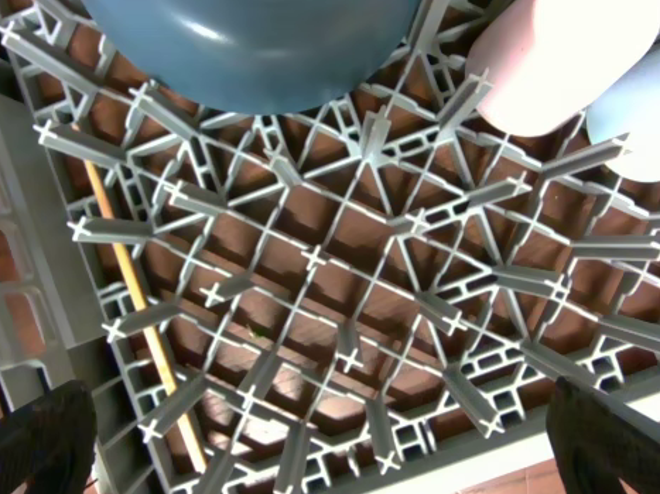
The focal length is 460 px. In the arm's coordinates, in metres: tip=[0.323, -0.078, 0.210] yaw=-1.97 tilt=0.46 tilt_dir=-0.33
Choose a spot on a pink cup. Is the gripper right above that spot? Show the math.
Pink cup: at (561, 62)
Where the gripper would land: (336, 310)
Error right in the picture ≈ 0.105 m
Error up in the picture ≈ 0.127 m
Picture right, in the arm's axes = (cos(yaw), sin(yaw)) = (cos(-1.97), sin(-1.97)) = (-0.389, -0.921)
Picture up, in the arm's axes = (-sin(yaw), cos(yaw)) = (0.921, -0.389)
Move = error right × picture right + error up × picture up = 0.105 × (-0.389, -0.921) + 0.127 × (0.921, -0.389) = (0.076, -0.146) m
Goal = tip + move = (0.323, -0.078) + (0.076, -0.146) = (0.399, -0.224) m
Distance to move = √(0.076² + (-0.146)²) = 0.165 m
Lined up (within 0.02 m)? 0.165 ≥ 0.02, so no
